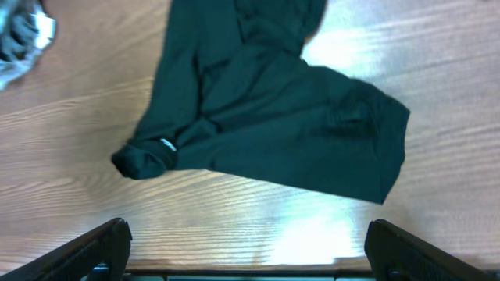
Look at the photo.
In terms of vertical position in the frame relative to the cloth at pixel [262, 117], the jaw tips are further down.
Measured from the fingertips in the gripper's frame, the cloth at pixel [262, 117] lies 21 millimeters right, 62 millimeters down and 304 millimeters forward.
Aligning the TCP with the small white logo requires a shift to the left.
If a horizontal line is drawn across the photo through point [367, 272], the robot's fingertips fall above it.
